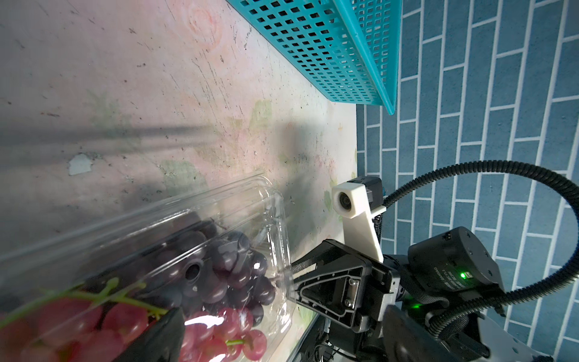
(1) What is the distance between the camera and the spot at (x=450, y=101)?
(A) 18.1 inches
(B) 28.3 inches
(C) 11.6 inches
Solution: (A) 18.1 inches
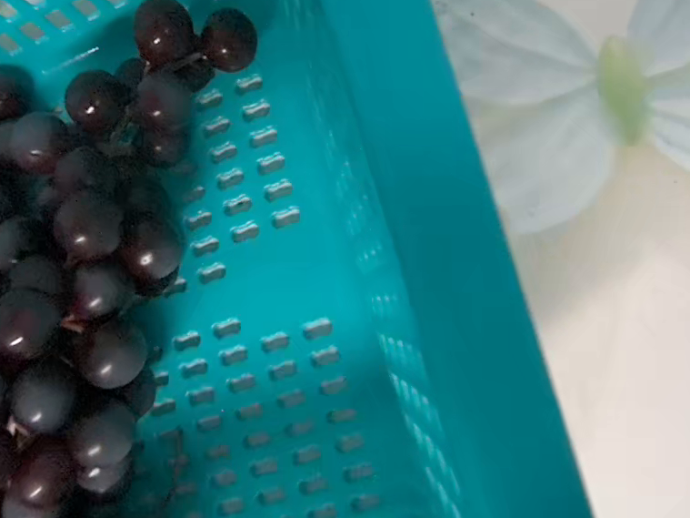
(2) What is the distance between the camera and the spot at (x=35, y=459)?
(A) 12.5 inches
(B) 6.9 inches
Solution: (B) 6.9 inches
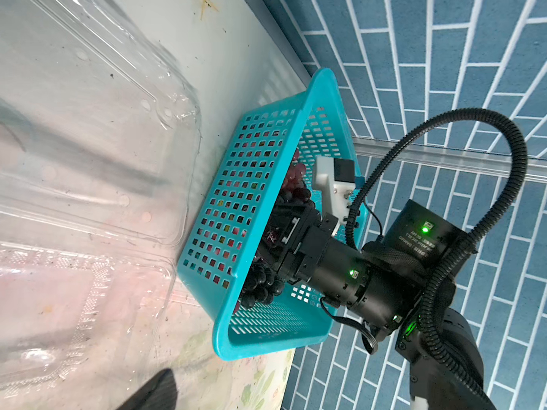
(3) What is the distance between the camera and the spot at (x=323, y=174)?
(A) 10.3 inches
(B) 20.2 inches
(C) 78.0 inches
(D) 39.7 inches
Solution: (A) 10.3 inches
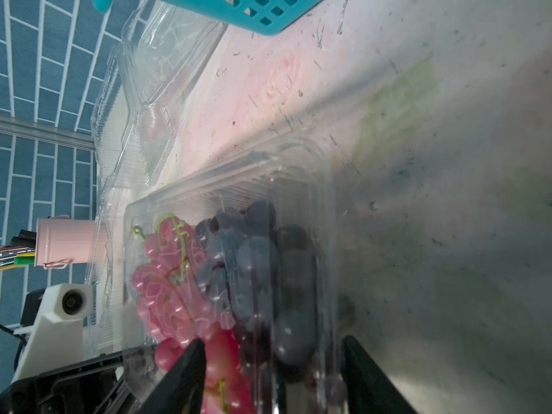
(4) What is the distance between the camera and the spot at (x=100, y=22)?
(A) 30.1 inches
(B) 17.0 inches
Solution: (B) 17.0 inches
